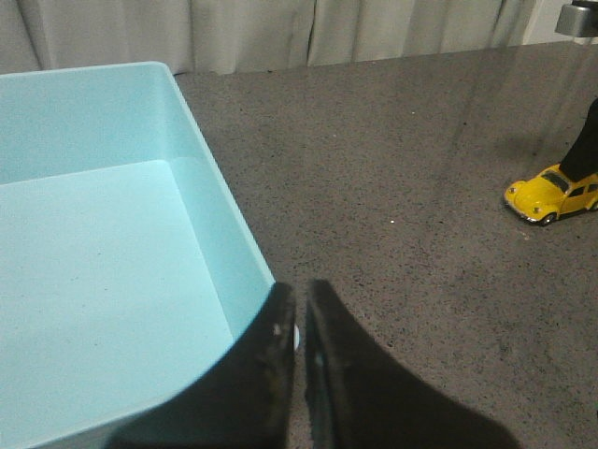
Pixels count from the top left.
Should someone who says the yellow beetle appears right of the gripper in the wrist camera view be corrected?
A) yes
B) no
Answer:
B
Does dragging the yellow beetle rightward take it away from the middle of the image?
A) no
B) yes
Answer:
B
